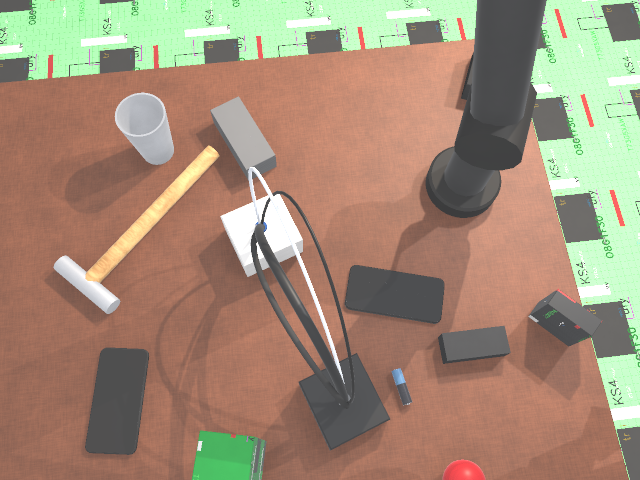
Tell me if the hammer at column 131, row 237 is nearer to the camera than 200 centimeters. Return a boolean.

True

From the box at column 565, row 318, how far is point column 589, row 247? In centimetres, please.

Roughly 104.0 centimeters

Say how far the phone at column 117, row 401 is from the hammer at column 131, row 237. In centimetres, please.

Roughly 24.0 centimeters

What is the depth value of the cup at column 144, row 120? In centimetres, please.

Roughly 96.3 centimeters

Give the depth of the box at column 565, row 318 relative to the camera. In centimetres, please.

Roughly 84.0 centimeters

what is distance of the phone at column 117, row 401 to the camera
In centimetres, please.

Roughly 86.1 centimeters

